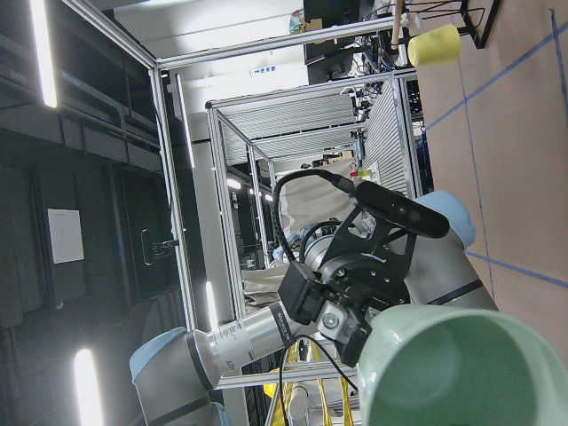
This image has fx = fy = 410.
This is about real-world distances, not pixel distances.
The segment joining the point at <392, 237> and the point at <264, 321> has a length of 32.7 cm.
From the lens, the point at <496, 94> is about 83.9 cm away.
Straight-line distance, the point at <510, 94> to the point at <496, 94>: 6.1 cm.
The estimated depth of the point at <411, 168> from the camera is 203.5 cm.
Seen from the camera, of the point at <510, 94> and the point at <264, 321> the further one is the point at <510, 94>.
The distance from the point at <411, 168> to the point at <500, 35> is 127.4 cm.
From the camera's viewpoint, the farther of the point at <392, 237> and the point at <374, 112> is the point at <374, 112>.
